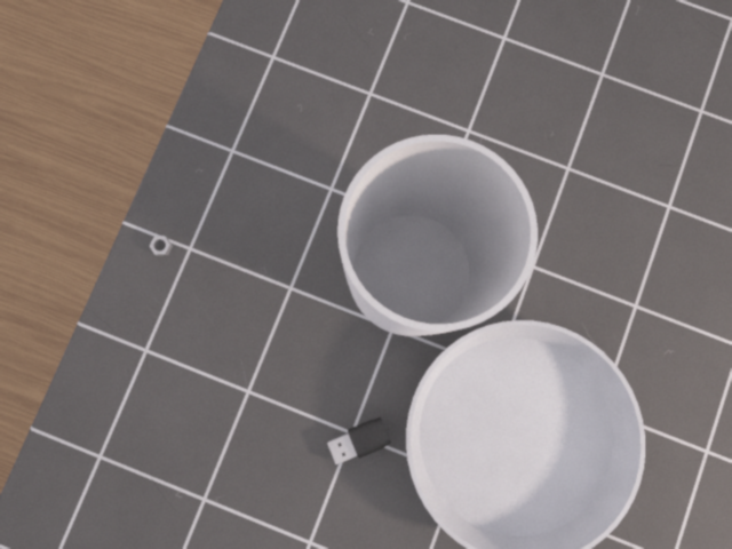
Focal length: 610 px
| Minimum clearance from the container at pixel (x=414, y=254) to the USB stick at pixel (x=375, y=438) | 1.7 inches |
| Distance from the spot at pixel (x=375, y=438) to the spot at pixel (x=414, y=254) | 3.9 inches |
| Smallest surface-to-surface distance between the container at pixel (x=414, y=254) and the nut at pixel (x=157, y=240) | 3.8 inches |
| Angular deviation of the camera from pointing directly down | 7° |
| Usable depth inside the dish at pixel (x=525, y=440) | 0.8 inches |
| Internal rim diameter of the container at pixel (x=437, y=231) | 2.6 inches |
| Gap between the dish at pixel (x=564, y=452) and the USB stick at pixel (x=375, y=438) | 0.4 inches |
